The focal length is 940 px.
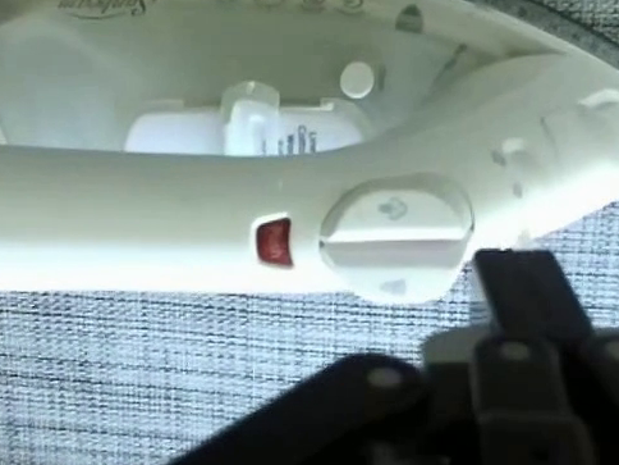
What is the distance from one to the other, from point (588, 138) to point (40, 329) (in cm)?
23.0

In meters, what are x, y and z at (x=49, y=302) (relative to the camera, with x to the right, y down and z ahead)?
(-0.100, 0.027, 0.368)

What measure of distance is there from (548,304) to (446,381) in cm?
2.5

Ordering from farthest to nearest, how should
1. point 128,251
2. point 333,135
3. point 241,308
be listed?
1. point 241,308
2. point 333,135
3. point 128,251

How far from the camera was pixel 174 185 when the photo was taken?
21.0cm

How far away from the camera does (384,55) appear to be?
260mm

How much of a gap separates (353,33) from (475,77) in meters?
0.04

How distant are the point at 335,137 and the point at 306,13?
3.7 centimetres

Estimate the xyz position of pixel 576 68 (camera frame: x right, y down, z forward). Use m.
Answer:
(0.074, -0.045, 0.254)

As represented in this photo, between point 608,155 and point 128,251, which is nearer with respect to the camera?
point 128,251

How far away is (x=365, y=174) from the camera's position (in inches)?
8.29

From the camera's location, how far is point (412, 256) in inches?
8.01

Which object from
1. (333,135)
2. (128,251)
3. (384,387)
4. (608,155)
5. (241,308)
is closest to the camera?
(384,387)

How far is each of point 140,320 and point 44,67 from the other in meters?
0.12

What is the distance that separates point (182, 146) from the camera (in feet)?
0.88

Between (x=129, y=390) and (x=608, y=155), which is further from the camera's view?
(x=129, y=390)

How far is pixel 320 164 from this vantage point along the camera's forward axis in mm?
211

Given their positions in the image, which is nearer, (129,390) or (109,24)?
(109,24)

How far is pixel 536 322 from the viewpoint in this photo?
13.8 centimetres

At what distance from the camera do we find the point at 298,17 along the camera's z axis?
0.27 m

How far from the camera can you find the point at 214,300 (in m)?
0.36

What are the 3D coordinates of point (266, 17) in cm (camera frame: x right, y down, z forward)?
(-1.2, -6.2, 26.7)

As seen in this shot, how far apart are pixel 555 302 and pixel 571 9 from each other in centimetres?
18.2
